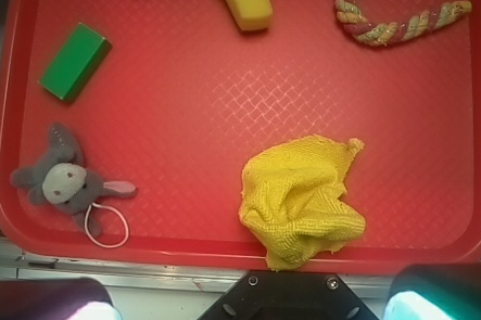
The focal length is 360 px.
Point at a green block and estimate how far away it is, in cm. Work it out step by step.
Pixel: (74, 61)
Edges: (53, 94), (96, 33)
Apparent size = √((96 − 53)² + (94 − 33)²) = 75 px
Actual size ≈ 6.2 cm
Depth = focal length × actual size ÷ apparent size = 360 × 6.2 ÷ 75 = 29.8 cm
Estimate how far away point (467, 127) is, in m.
0.288
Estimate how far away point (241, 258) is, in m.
0.276
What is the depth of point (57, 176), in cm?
26.9
